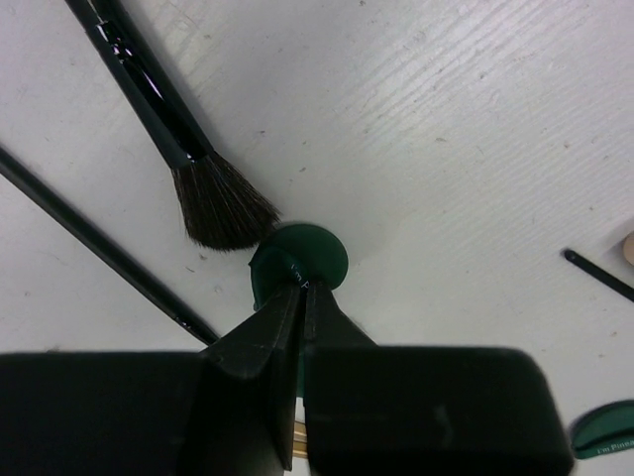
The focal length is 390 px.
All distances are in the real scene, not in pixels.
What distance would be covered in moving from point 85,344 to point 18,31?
11.9 centimetres

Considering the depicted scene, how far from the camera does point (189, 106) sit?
0.11m

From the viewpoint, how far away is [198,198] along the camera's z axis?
0.12 metres

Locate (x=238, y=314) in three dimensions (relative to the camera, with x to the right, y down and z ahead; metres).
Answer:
(-0.034, 0.030, 0.160)

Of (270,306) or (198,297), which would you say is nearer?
(270,306)

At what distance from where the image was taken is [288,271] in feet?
0.45

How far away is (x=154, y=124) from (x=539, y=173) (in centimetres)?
12.6

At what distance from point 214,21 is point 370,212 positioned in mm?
75

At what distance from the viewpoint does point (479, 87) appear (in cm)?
11.6

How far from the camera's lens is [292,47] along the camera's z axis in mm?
106

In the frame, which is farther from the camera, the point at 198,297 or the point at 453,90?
the point at 198,297

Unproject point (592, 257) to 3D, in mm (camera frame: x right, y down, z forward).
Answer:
(111, 6, 156)

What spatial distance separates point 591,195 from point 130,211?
16.4 cm

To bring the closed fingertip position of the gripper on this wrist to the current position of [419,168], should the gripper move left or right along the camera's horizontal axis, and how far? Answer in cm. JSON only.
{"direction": "right", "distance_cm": 3.9}

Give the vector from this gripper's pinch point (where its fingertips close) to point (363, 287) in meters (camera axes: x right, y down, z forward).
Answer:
(0.023, 0.001, 0.006)

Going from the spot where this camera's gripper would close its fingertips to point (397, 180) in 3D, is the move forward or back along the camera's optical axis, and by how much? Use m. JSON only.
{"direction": "back", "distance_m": 0.018}

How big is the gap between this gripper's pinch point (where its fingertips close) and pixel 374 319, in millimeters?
38

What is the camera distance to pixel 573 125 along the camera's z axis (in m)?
0.12

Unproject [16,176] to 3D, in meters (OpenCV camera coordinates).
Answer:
(-0.094, -0.021, 0.119)

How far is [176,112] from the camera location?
10.8 centimetres

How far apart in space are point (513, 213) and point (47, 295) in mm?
179

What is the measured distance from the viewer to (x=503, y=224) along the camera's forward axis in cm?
14.4

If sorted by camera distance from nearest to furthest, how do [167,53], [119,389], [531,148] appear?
[119,389] < [167,53] < [531,148]

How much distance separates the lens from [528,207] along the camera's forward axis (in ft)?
0.46

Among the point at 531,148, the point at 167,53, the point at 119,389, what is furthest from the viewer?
the point at 531,148

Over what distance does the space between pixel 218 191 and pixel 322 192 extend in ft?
0.11
